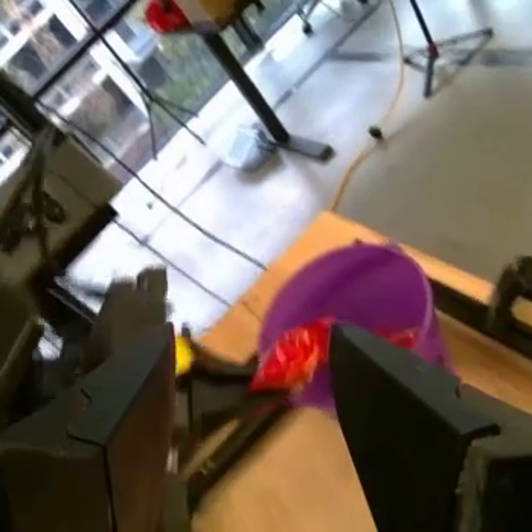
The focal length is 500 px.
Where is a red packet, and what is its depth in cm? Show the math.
Location: (296, 357)
Edge pixels: (277, 340), (313, 373)
Span in pixels = sqrt((313 - 277)**2 + (373 - 340)**2) = 49 px
True span ~ 3.3 cm
Distance from the camera = focal length * true span / span in pixels = 500 * 3.3 / 49 = 33.7 cm
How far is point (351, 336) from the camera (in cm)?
9.6
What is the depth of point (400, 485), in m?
0.075
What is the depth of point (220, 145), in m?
2.948
